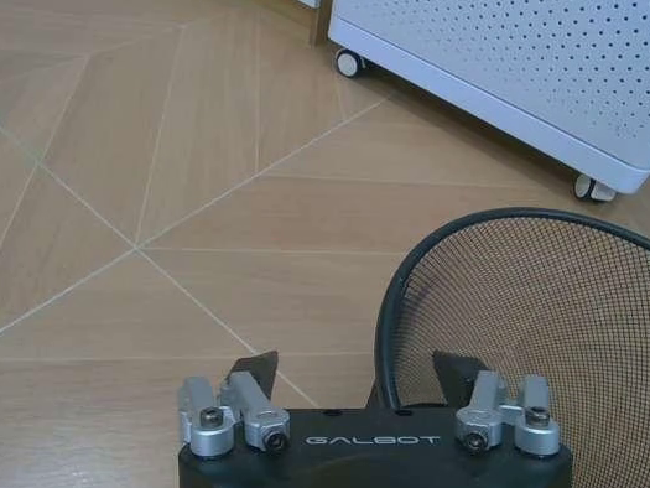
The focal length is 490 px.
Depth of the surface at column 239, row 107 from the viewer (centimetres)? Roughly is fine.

79

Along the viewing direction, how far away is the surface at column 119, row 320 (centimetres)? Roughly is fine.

50

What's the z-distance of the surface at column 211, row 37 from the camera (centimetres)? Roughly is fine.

93

